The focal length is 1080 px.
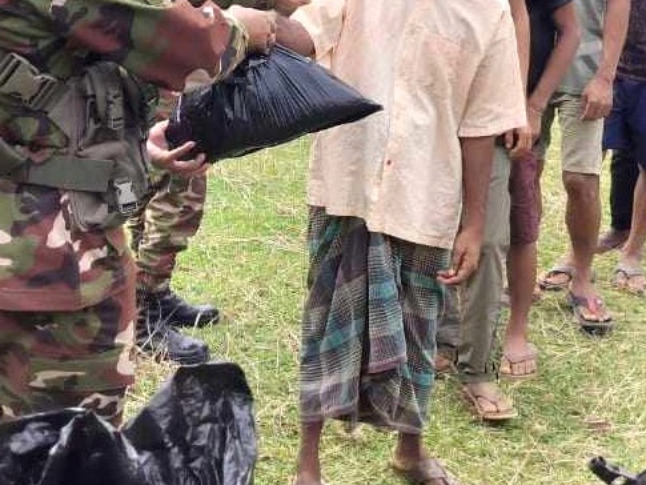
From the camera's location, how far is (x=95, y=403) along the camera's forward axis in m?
2.32

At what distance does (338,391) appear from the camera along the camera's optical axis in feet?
9.25

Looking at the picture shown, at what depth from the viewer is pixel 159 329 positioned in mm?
4002

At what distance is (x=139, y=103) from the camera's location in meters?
2.30

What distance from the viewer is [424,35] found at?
101 inches

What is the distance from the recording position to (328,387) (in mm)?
2829

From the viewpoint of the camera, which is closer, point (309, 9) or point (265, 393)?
point (309, 9)

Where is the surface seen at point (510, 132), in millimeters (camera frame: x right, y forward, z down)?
(514, 3013, -306)

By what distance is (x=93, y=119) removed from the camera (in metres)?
2.21

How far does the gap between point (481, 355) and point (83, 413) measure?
255 cm

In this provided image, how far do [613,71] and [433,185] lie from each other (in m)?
1.62

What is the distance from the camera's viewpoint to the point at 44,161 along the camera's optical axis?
7.11 ft

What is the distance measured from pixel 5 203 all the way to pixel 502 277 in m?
1.90

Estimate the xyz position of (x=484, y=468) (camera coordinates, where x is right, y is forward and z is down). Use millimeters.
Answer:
(482, 3384, 681)

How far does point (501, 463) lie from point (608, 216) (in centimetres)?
244

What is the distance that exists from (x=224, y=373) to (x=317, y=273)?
140 cm

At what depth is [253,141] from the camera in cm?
229

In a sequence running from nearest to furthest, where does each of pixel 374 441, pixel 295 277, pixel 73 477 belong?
pixel 73 477 < pixel 374 441 < pixel 295 277

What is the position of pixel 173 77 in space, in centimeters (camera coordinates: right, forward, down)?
(-29, 207, -32)

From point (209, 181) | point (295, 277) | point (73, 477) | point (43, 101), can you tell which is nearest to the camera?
point (73, 477)

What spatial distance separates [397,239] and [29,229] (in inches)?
38.0

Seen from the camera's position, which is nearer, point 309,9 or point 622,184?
point 309,9

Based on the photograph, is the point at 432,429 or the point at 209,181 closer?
the point at 432,429
